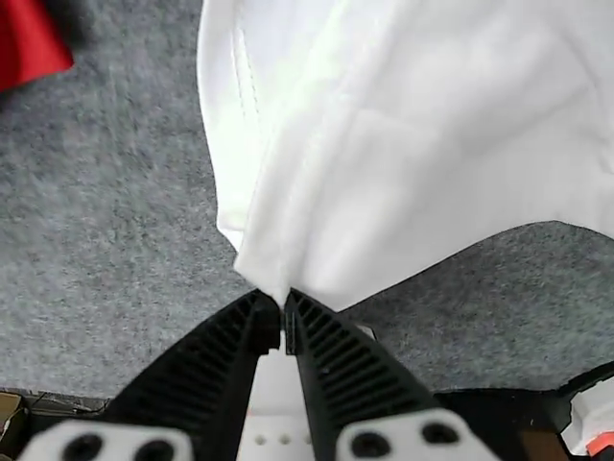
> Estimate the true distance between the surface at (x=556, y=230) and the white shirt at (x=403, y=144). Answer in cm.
around 10.0 cm
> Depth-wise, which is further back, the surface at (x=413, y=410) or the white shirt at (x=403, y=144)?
the white shirt at (x=403, y=144)
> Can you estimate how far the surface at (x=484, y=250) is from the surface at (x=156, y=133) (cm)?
around 15.9 cm
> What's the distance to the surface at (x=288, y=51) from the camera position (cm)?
around 14.3 cm
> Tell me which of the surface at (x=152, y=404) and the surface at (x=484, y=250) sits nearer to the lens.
the surface at (x=152, y=404)
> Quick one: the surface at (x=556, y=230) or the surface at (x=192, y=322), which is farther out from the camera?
the surface at (x=192, y=322)
